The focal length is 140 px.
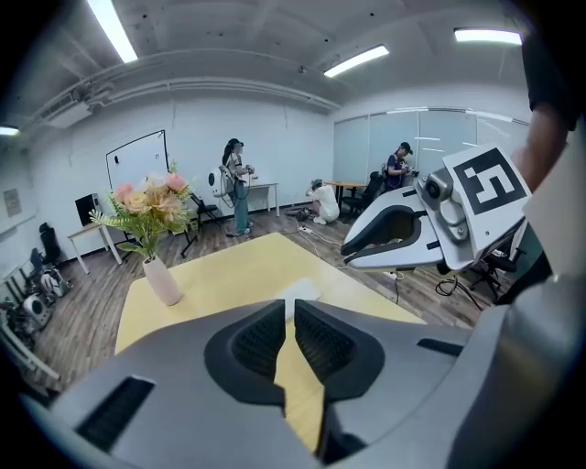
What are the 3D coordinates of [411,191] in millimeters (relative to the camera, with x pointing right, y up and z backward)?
(144, 48, -132)

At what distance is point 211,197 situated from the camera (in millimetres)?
2698

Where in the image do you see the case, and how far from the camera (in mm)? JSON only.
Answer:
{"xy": [301, 292], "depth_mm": 326}

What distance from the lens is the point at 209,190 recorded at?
2619 mm

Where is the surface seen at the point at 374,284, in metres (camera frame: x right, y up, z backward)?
(0.850, -0.540, -1.256)

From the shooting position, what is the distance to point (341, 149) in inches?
132.84

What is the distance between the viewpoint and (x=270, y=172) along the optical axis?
3.114 m

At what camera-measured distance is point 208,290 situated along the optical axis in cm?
32.8

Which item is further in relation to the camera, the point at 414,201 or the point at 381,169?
the point at 381,169

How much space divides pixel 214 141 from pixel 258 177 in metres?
1.218

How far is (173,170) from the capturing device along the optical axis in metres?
0.252

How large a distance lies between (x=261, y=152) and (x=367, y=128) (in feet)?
8.362

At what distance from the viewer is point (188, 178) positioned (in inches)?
91.58

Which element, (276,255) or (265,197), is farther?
(265,197)

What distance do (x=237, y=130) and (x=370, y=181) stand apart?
301.2 cm

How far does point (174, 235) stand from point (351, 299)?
3.223 meters

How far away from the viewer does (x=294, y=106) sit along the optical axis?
9.019 feet

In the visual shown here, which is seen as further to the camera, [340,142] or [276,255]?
[340,142]
